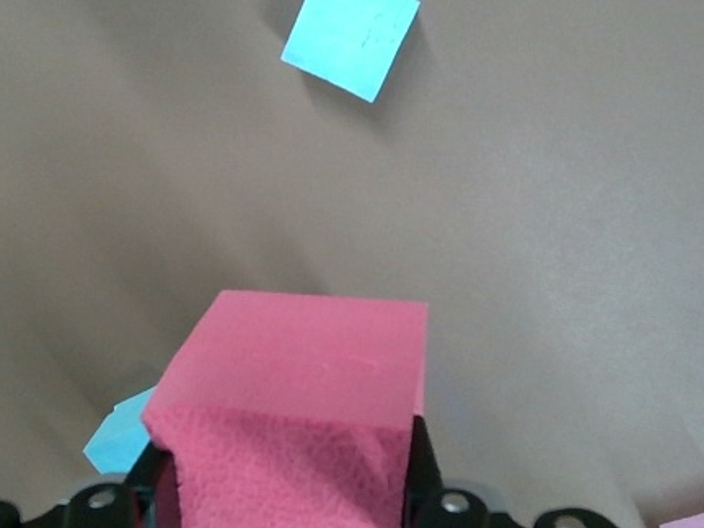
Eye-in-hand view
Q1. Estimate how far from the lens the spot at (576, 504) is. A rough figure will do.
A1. 52 cm.

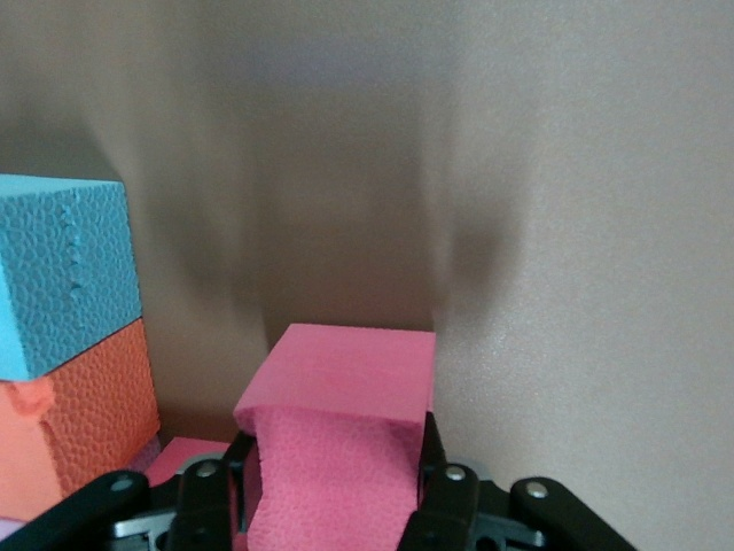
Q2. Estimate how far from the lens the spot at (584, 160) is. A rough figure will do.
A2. 15 cm.

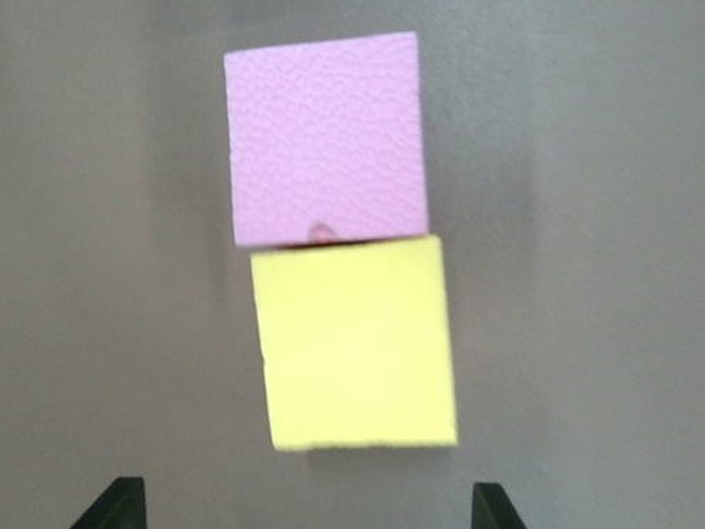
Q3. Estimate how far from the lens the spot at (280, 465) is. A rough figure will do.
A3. 24 cm.

